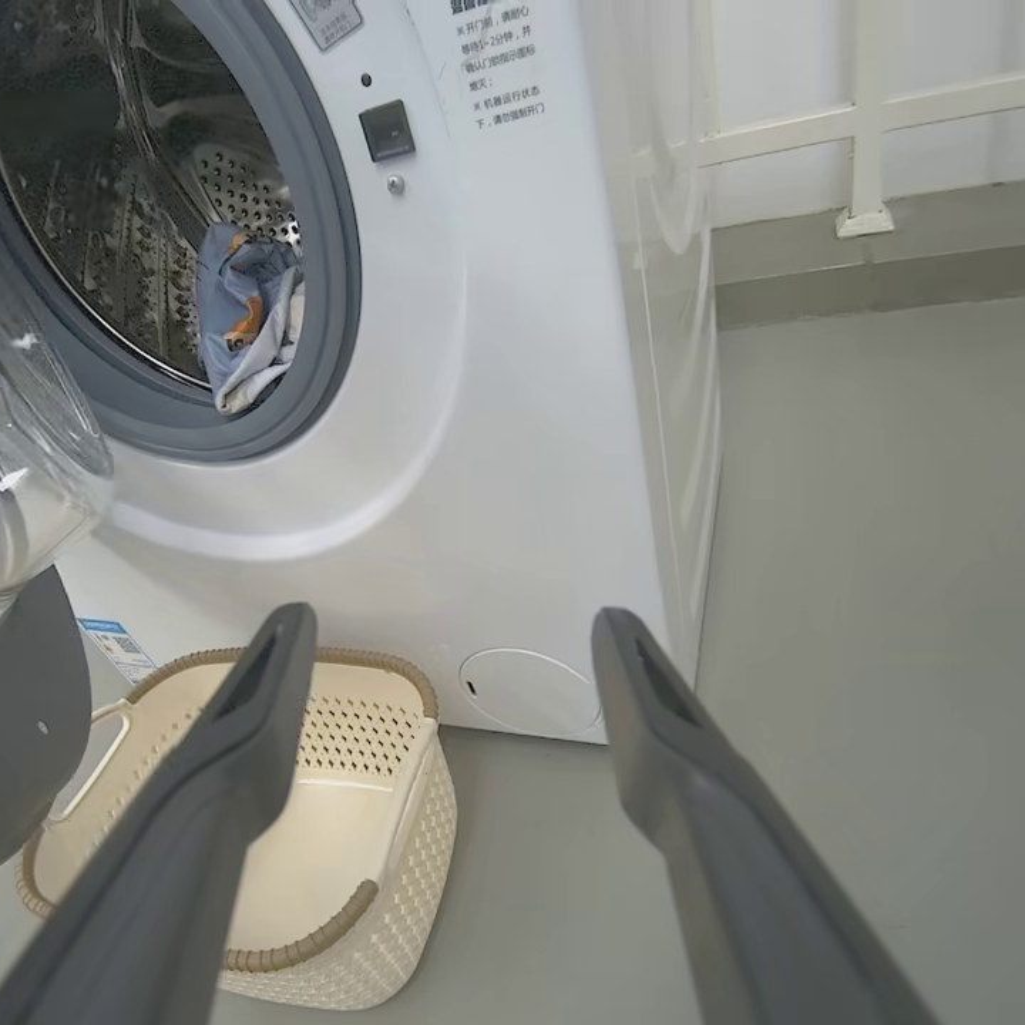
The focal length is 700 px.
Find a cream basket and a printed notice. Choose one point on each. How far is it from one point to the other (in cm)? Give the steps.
Cream basket: pixel (353, 951), depth ≈ 35.1 cm
Printed notice: pixel (498, 51), depth ≈ 25.5 cm
Gap across the image ≈ 40.0 cm
Depth gap = 35.1 - 25.5 = 9.6 cm
Total distance = √(gap across the image² + depth gap²) = √(40.0² + 9.6²) = 41.1 cm
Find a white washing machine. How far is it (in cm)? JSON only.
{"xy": [454, 489], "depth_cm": 39.6}
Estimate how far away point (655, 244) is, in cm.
35.1
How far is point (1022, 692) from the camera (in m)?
0.453
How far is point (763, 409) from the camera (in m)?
0.789
